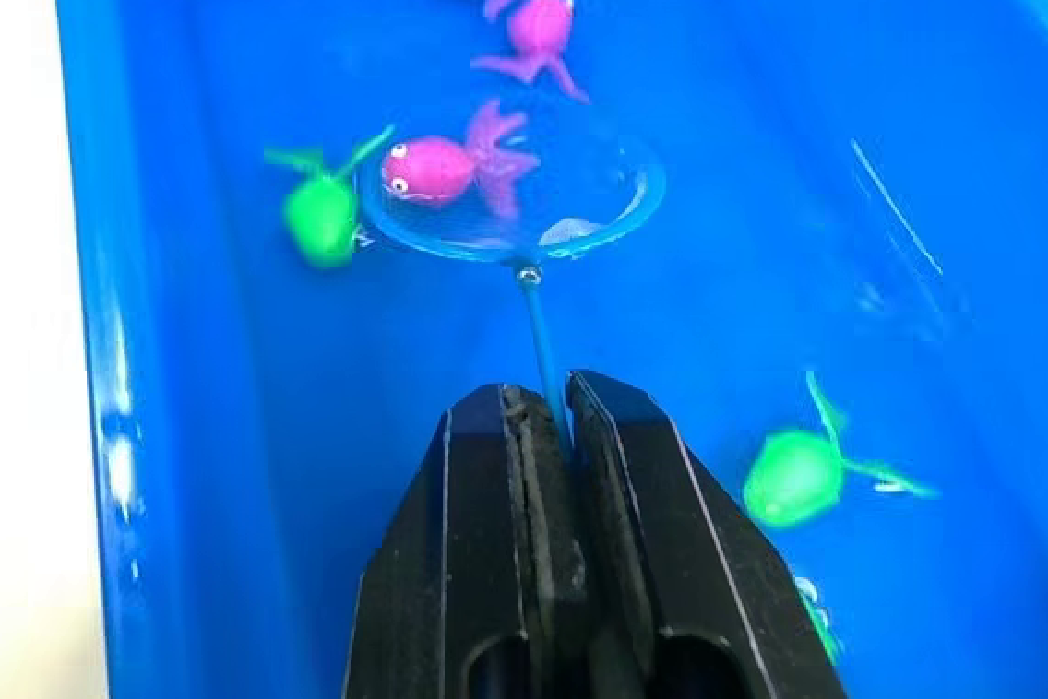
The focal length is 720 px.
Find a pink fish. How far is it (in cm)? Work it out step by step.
Pixel: (428, 170)
Opposite edges: (400, 144), (537, 165)
Apparent size = sqrt((537 - 400)^2 + (165 - 144)^2) = 139 px
True size: about 3.7 cm
Depth = focal length * true size / apparent size = 720 * 3.7 / 139 = 19.2 cm
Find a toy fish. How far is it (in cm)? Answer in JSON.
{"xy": [539, 26], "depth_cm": 20.1}
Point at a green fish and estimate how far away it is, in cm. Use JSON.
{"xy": [321, 207], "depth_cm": 17.0}
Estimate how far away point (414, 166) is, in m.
0.18
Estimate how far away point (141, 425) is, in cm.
10.1
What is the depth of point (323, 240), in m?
0.17
